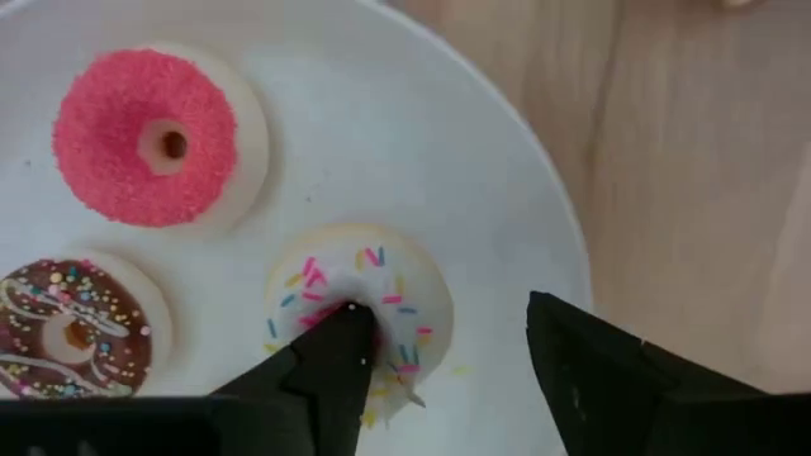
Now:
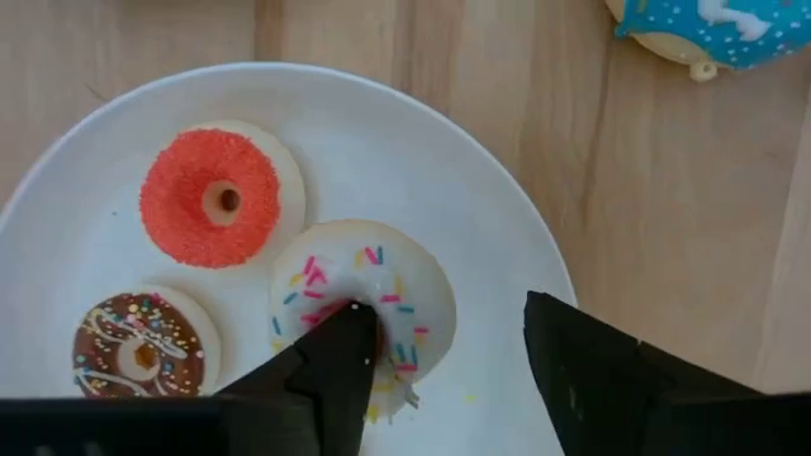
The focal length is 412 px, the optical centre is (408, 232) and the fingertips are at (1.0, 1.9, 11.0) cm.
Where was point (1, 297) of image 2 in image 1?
out of view
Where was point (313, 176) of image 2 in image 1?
[278, 115]
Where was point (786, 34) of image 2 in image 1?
out of view
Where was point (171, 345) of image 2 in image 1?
[108, 321]
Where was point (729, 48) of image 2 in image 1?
out of view
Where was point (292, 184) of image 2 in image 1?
[251, 124]
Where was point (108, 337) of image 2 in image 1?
[25, 313]
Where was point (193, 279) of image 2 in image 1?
[133, 241]
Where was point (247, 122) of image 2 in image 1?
[190, 44]
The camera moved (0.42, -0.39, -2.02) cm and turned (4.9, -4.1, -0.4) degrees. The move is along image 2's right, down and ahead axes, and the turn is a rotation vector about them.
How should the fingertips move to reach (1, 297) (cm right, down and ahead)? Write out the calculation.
Match in image 1: out of view, so can't triangulate
Depth by eye ≈ 13.5 cm
Right of the camera ≈ -13.5 cm
Down from the camera ≈ 2.1 cm
Offset = (right, down, depth) - fingertips = (-13.5, 2.1, 13.5) - (1.0, 1.9, 11.0) = (-14.5, 0.2, 2.5) cm
Between the fingers? no
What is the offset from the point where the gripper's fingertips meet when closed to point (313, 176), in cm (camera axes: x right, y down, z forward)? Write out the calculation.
Match in image 1: (278, 115)
Lens distortion: small
Without the rotation = (278, 115) rotated by (-4.9, 4.1, 0.4) degrees = (313, 153)
Parallax in y = 153 - 176 = -23 px
Pixels from centre = 153 - 232 = -79 px
Depth = (focal length · move down - pixels from centre · move ahead) / parallax = (412 · (-0.39) - (-79) · (-2.02)) / (-23) = (-160.68 - 159.58) / (-23) = -320.26 / (-23) = 13.9 cm
Right of the camera = (x - centre x) · depth / focal length = (313 - 408) · 13.9 / 412 = -3.2 cm
Down from the camera = (y - centre y) · depth / focal length = (176 - 232) · 13.9 / 412 = -1.9 cm
Offset = (right, down, depth) - fingertips = (-3.2, -1.9, 13.9) - (1.0, 1.9, 11.0) = (-4.2, -3.8, 2.9) cm
Between the fingers? no
